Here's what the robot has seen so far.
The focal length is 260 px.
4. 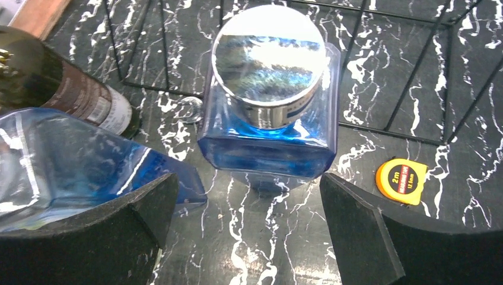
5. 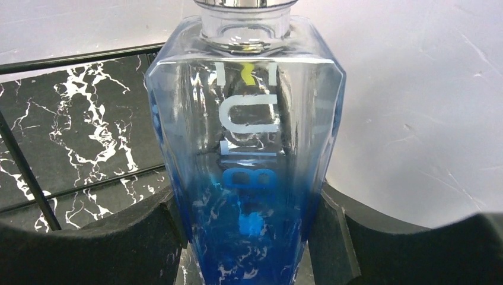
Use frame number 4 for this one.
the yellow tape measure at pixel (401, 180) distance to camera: 340 millimeters
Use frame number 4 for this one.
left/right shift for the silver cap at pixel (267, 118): 7 millimeters to the right
